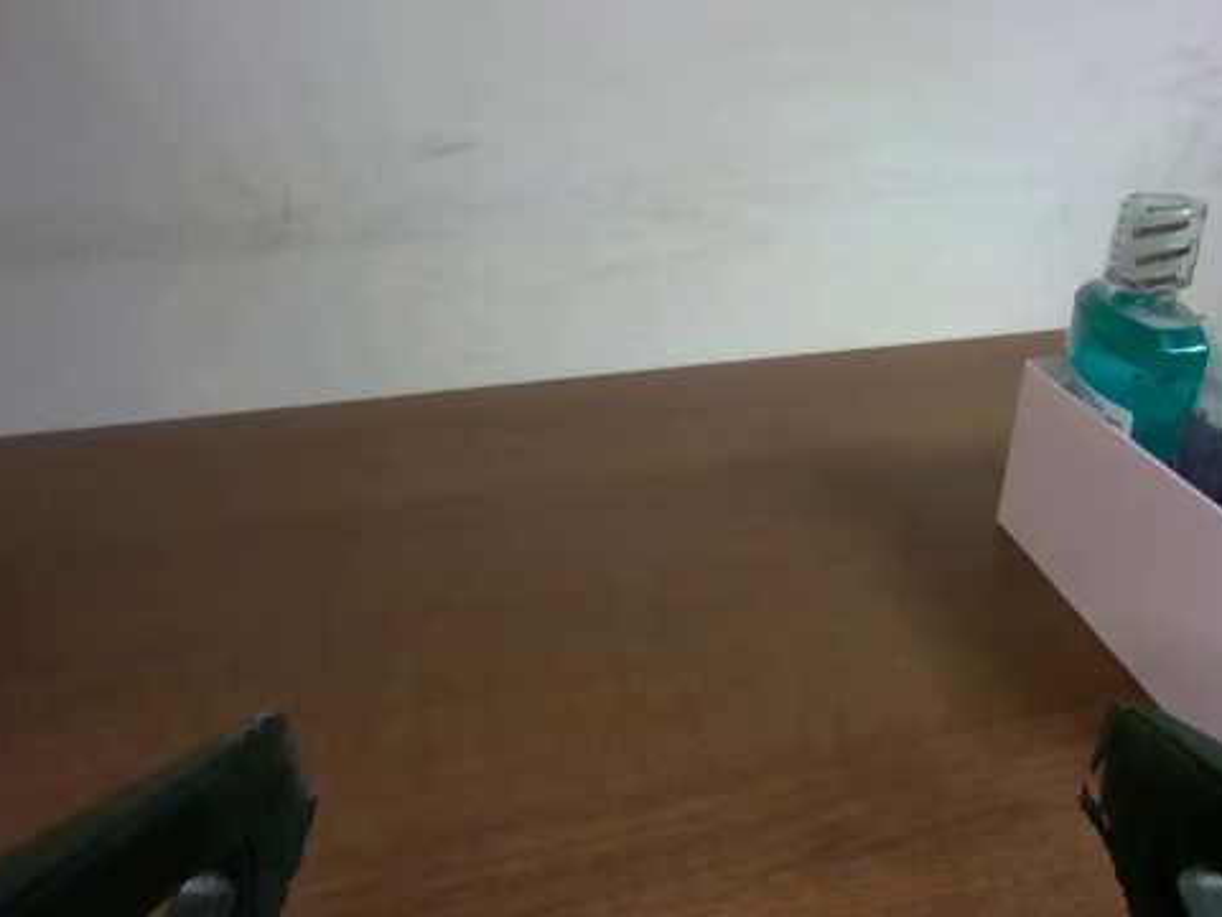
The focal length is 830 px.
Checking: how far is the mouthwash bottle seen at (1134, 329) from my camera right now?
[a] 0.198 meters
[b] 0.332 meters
b

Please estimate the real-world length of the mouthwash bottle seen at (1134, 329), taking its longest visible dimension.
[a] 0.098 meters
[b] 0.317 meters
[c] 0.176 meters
a

